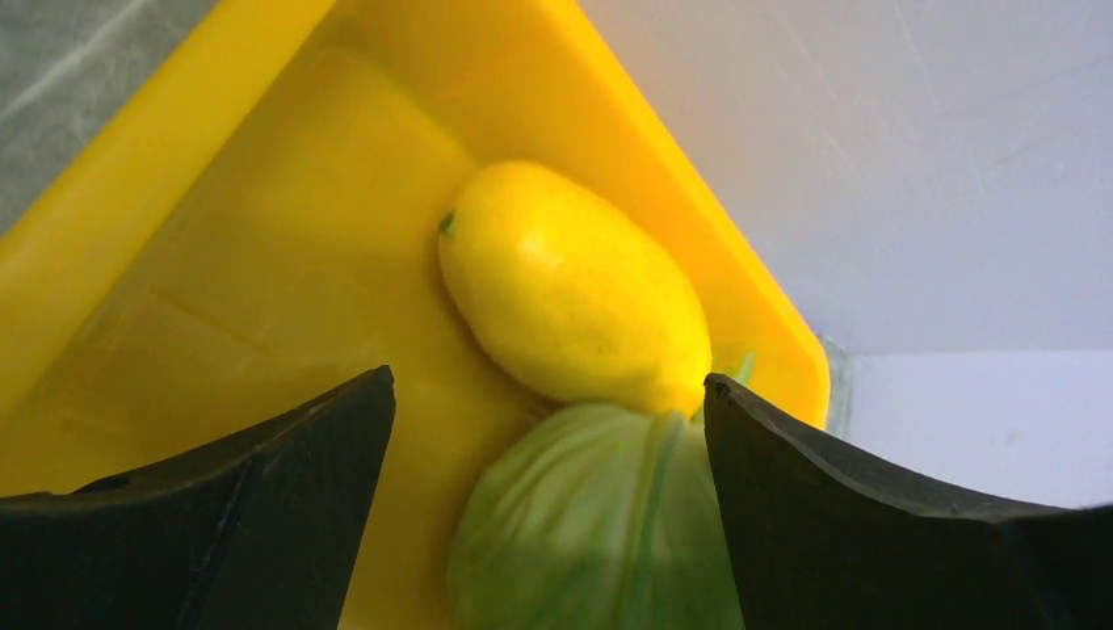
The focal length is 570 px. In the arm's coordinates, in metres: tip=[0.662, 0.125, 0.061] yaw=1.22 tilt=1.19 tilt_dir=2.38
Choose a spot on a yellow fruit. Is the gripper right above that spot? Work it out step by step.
Yellow fruit: at (571, 297)
Where the gripper would land: (453, 386)
Offset right in the picture: about 0.013 m
Offset up in the picture: about 0.025 m
Picture right, in the arm's axes = (cos(yaw), sin(yaw)) = (cos(1.22), sin(1.22)) = (0.344, 0.939)
Picture up, in the arm's axes = (-sin(yaw), cos(yaw)) = (-0.939, 0.344)
Move = offset right * picture right + offset up * picture up = 0.013 * (0.344, 0.939) + 0.025 * (-0.939, 0.344) = (-0.019, 0.021) m
New position = tip + move = (0.662, 0.125) + (-0.019, 0.021) = (0.643, 0.146) m
Distance to move = sqrt((-0.019)^2 + 0.021^2) = 0.028 m
Lined up (within 0.02 m)? 0.028 >= 0.02, so no
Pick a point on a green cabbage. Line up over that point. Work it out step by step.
Green cabbage: at (591, 525)
Where the gripper would land: (453, 386)
Offset right in the picture: about 0.010 m
Offset up in the picture: about -0.037 m
Picture right, in the arm's axes = (cos(yaw), sin(yaw)) = (cos(1.22), sin(1.22)) = (0.344, 0.939)
Picture up, in the arm's axes = (-sin(yaw), cos(yaw)) = (-0.939, 0.344)
Move = offset right * picture right + offset up * picture up = 0.010 * (0.344, 0.939) + (-0.037) * (-0.939, 0.344) = (0.038, -0.003) m
New position = tip + move = (0.662, 0.125) + (0.038, -0.003) = (0.700, 0.122) m
Distance to move = sqrt(0.038^2 + (-0.003)^2) = 0.038 m
Lined up already (within 0.02 m)? 0.038 >= 0.02, so no
